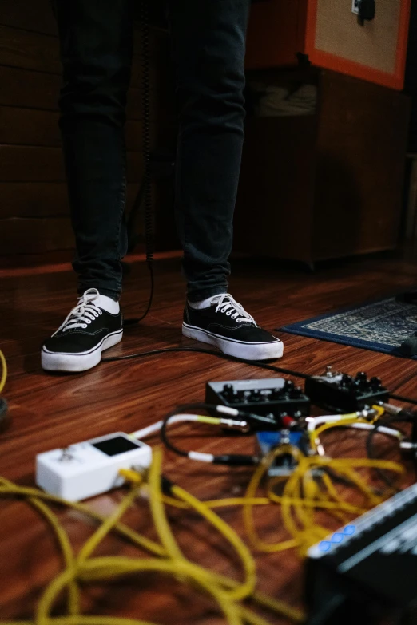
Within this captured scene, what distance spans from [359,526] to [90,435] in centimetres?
41

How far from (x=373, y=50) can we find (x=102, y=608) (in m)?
2.28

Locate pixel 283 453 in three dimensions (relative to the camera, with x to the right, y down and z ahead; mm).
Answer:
(75, 141, 593)

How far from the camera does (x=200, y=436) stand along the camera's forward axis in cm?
76

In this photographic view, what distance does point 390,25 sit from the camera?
2273 millimetres

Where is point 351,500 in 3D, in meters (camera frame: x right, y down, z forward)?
(0.15, 0.19, 0.60)

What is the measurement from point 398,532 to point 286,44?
1924 millimetres

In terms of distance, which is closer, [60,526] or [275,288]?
[60,526]

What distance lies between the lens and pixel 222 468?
0.67m

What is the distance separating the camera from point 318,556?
392mm

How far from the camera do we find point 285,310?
155 centimetres

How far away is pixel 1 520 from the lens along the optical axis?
0.55 metres

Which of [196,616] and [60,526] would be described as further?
[60,526]

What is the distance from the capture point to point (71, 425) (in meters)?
0.78

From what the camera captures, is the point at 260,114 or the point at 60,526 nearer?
the point at 60,526

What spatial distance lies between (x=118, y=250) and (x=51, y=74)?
123 cm

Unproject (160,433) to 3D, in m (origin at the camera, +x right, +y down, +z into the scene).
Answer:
(-0.06, 0.15, 0.75)

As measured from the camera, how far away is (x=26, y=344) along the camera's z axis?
3.81ft

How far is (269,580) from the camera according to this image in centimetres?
48

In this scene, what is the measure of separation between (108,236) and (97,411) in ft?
1.38

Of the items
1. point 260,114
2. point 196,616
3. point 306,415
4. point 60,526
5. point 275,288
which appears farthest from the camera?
point 260,114

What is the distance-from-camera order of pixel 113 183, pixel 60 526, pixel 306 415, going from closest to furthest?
pixel 60 526 < pixel 306 415 < pixel 113 183

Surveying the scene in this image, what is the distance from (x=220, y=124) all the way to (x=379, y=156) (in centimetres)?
159
